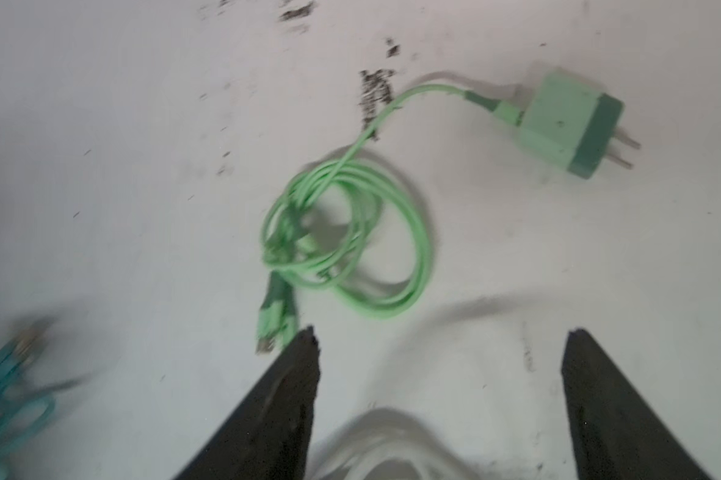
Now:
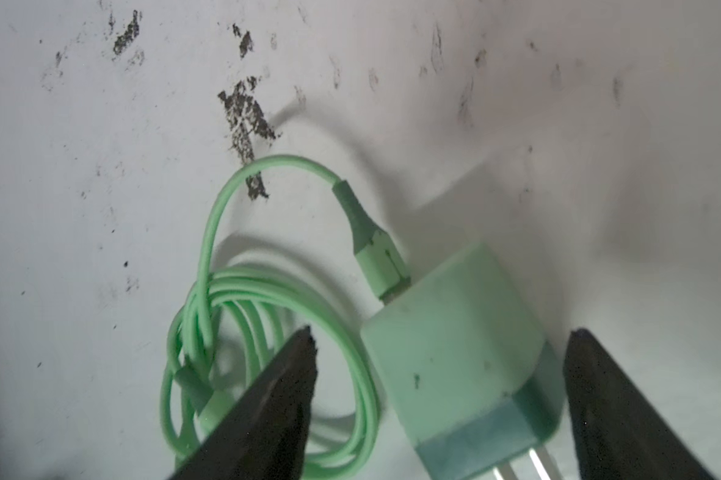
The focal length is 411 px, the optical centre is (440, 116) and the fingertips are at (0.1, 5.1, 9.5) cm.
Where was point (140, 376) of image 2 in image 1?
[203, 239]
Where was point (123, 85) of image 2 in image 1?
[279, 39]
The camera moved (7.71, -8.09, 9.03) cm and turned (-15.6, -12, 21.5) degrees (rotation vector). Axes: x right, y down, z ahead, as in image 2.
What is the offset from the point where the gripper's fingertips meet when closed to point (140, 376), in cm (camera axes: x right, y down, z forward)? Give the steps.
In image 1: (203, 239)
Lens distortion: small
Without the rotation = (203, 239) rotated by (15.6, 12, -21.5) degrees = (348, 173)
Shift in x = 348 - 140 = 208 px
Pixels from centre = 348 - 440 = -92 px
Depth = (focal length × move right - pixels from centre × move ahead) / shift = (411 × 7.71 - (-92) × 9.03) / 208 = (3168.81 - (-830.76)) / 208 = 3999.57 / 208 = 19.2 cm
Right of the camera ≈ -14.1 cm
Down from the camera ≈ 11.4 cm
From the fingertips = (right, down, depth) - fingertips = (-14.1, 11.4, 19.2) - (0.1, 5.1, 9.5) = (-14.2, 6.3, 9.7) cm
Between the fingers? no
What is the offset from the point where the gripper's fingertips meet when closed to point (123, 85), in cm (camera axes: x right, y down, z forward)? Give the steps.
In image 1: (279, 39)
Lens distortion: small
Without the rotation = (279, 39) rotated by (15.6, 12, -21.5) degrees = (325, -23)
Shift in x = 325 - 123 = 202 px
Pixels from centre = 325 - 440 = -115 px
Depth = (focal length × move right - pixels from centre × move ahead) / shift = (411 × 7.71 - (-115) × 9.03) / 202 = (3168.81 - (-1038.45)) / 202 = 4207.26 / 202 = 20.8 cm
Right of the camera = (x - centre x) × depth / focal length = (123 - 440) × 20.8 / 411 = -16.0 cm
Down from the camera = (y - centre y) × depth / focal length = (85 - 116) × 20.8 / 411 = -1.6 cm
From the fingertips = (right, down, depth) - fingertips = (-16.0, -1.6, 20.8) - (0.1, 5.1, 9.5) = (-16.1, -6.7, 11.3) cm
Between the fingers? no
